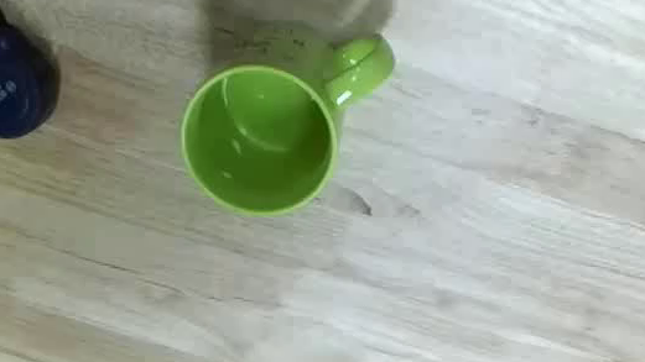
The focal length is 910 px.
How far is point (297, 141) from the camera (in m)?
0.567
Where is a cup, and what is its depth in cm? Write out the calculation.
Pixel: (263, 116)
Edge pixels: (221, 203), (320, 36)
Span in the image = √((320 - 221)² + (203 - 36)²) = 194 px
Physical span ≈ 11.5 cm
Depth = focal length × physical span / span in the image = 910 × 11.5 / 194 = 53.9 cm
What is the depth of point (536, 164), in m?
0.575
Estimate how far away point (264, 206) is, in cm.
51.4
